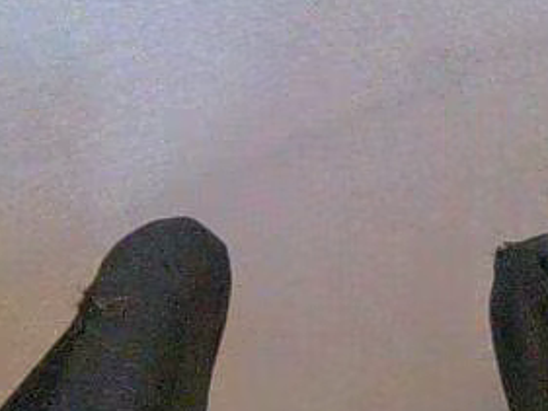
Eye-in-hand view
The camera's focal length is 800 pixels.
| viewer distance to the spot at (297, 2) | 0.239 m |
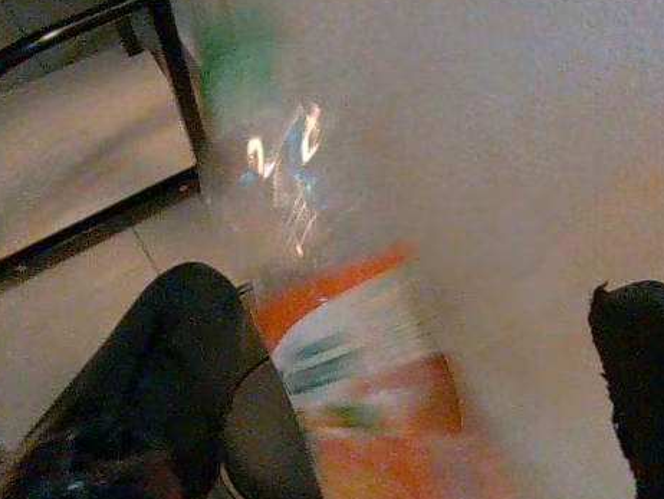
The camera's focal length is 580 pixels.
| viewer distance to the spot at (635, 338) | 0.086 m |
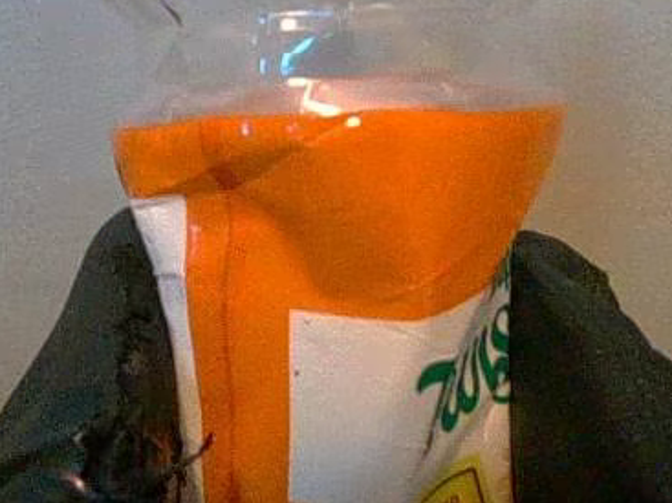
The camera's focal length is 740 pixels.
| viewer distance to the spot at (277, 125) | 0.061 m |
